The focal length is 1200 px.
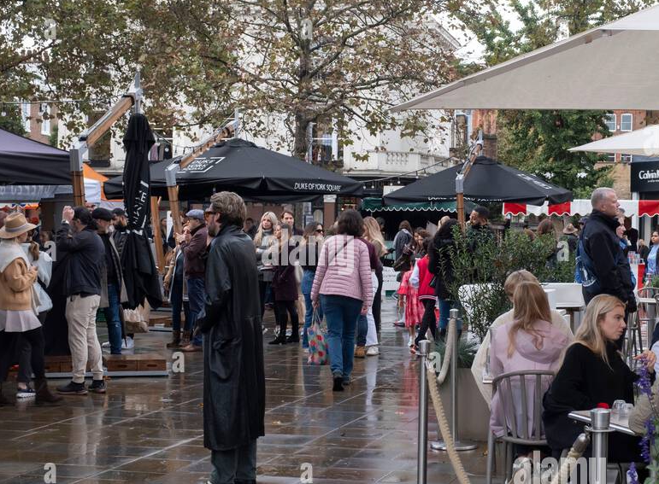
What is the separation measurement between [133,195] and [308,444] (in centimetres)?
505

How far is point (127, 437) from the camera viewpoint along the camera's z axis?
9.53 metres

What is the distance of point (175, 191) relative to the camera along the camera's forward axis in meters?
16.7

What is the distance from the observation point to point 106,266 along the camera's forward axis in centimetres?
1276

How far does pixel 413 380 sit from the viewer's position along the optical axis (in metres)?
13.2

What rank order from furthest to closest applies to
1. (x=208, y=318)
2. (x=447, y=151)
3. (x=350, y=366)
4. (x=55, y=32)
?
(x=447, y=151), (x=55, y=32), (x=350, y=366), (x=208, y=318)

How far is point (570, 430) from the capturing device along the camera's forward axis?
6.32 meters

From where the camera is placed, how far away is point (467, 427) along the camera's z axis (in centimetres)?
923

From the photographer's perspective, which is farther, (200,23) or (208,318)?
(200,23)

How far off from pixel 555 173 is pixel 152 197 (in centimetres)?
2674

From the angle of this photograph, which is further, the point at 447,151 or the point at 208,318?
the point at 447,151

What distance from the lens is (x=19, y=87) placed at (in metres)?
28.2

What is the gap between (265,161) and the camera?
17.7 m

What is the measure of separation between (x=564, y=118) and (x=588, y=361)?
1462 inches

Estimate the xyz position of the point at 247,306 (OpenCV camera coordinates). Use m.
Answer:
(-0.52, 0.41, 7.54)

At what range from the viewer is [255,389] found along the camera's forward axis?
7539 mm

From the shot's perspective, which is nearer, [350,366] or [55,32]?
[350,366]

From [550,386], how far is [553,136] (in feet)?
121

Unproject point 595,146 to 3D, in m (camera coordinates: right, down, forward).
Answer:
(2.87, -1.03, 13.05)

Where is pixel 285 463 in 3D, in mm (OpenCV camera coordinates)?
(-322, 1606, 8647)

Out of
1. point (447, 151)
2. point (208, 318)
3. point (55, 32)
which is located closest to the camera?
point (208, 318)

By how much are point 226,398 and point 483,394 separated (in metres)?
1.88

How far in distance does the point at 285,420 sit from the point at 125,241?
183 inches
